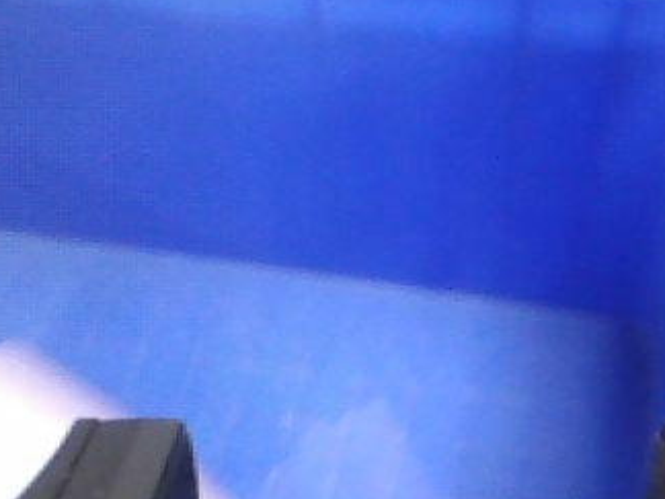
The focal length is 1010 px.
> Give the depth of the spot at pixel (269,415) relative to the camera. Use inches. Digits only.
15.0
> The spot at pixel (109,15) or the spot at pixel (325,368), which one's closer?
spot at pixel (109,15)
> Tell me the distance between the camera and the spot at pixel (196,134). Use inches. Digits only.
14.4
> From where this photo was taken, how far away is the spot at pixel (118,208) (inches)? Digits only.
16.1
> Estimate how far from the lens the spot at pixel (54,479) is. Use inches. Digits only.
4.0
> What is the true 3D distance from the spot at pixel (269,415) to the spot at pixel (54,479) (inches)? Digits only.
11.2
